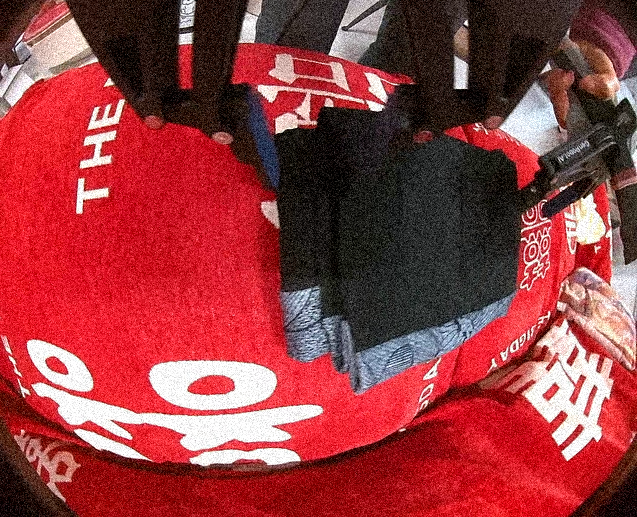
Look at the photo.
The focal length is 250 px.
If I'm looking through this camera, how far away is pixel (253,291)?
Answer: 18.8 cm
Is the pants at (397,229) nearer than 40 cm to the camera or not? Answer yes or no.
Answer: yes
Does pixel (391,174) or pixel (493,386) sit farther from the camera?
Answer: pixel (493,386)
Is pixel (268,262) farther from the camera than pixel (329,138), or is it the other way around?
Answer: pixel (268,262)
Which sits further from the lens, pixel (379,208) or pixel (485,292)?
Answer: pixel (485,292)
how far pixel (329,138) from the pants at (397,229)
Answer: 7.4 cm
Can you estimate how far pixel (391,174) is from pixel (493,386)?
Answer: 42.4 cm
